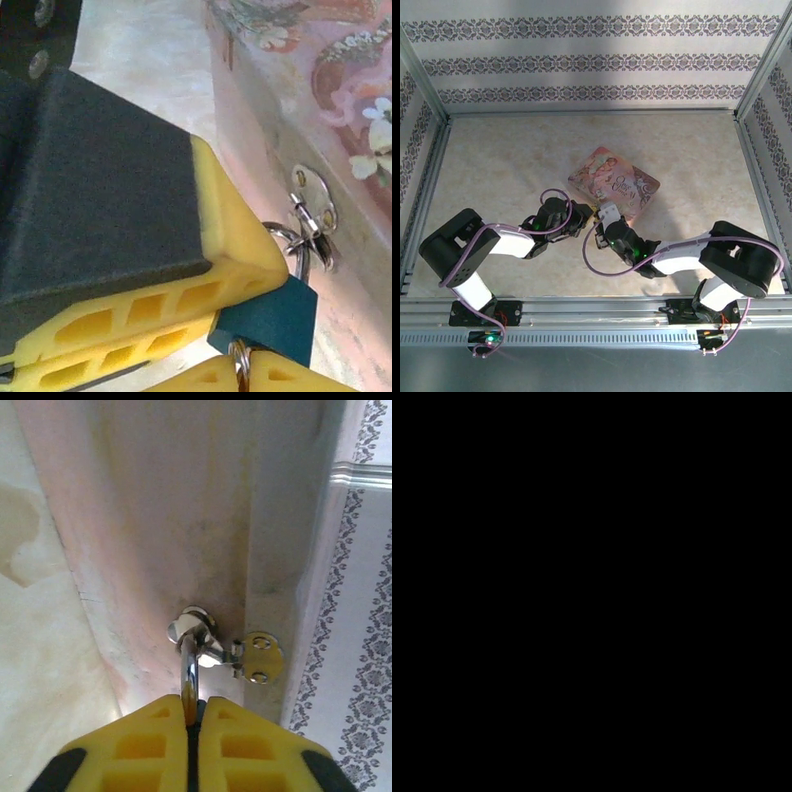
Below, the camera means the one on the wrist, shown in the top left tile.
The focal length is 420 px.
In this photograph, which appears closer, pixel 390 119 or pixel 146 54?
pixel 390 119

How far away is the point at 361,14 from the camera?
15.5cm

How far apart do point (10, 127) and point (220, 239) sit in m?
0.046

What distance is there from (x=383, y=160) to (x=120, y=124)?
2.64 inches

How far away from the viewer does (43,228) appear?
6.5 cm

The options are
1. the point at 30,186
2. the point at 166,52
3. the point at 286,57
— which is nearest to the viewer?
the point at 30,186

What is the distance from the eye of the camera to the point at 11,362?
6.7 centimetres

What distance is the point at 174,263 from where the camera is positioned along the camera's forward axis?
0.069 meters

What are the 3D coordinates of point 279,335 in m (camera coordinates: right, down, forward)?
(0.019, 0.031, 0.089)

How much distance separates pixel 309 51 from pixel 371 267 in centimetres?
8.0

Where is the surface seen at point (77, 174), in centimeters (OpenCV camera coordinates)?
(-2.0, -0.4, 7.5)

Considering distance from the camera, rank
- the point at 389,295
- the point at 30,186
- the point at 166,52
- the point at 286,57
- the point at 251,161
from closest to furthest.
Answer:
the point at 30,186 < the point at 389,295 < the point at 286,57 < the point at 251,161 < the point at 166,52

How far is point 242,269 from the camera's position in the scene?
0.080m

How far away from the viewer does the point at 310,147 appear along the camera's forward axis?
113 millimetres

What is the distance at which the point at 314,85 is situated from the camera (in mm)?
129

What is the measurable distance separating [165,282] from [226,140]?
5.58 inches

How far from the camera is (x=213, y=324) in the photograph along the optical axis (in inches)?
3.72

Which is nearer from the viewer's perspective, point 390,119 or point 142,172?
point 142,172

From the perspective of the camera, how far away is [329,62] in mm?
136

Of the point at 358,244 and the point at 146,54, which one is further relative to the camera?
the point at 146,54

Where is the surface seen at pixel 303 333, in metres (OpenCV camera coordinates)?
(0.025, 0.032, 0.093)

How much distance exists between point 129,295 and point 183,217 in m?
0.018
